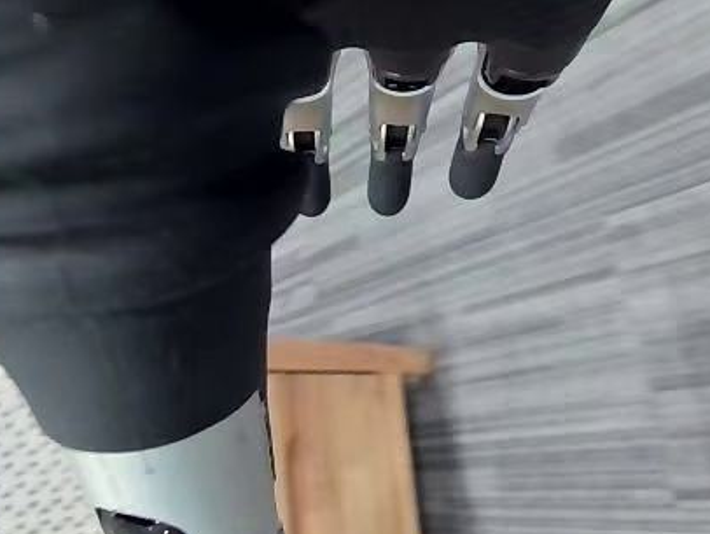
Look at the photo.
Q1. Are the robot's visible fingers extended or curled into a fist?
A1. The visible fingers are extended.

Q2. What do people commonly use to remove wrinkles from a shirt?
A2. An iron

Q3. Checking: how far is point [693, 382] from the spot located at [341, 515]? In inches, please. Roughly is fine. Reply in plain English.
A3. Close to 16 inches.

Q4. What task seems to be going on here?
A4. Unclear, no object is being handled

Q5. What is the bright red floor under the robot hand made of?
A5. The floor isn't bright red; it is grey with a streaky pattern, and its material isn't certain.

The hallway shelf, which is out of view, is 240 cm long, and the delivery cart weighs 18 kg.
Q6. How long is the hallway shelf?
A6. The hallway shelf is 240 cm long.

